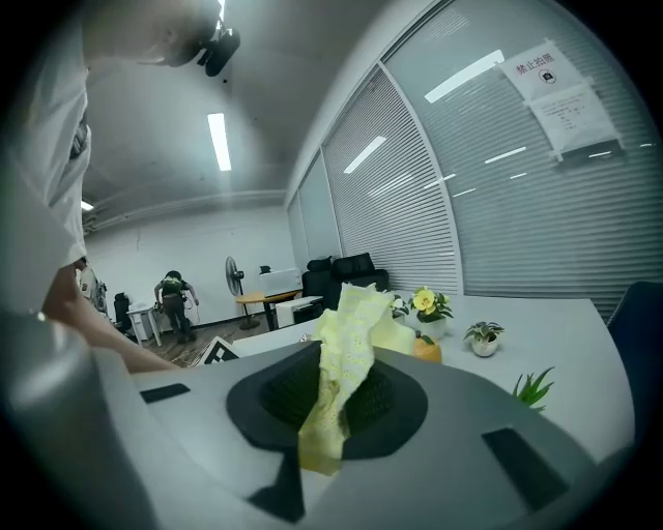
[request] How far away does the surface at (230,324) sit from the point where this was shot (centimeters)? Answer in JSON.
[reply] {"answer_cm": 285.8}
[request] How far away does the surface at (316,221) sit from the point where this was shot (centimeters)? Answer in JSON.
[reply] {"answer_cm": 213.0}
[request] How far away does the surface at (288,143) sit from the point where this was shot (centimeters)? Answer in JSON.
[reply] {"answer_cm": 226.9}
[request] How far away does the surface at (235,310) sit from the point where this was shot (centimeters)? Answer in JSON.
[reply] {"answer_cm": 303.7}
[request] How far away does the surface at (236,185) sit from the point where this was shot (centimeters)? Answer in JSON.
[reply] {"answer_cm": 285.2}
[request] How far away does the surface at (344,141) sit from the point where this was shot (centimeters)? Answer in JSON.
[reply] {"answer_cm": 124.7}
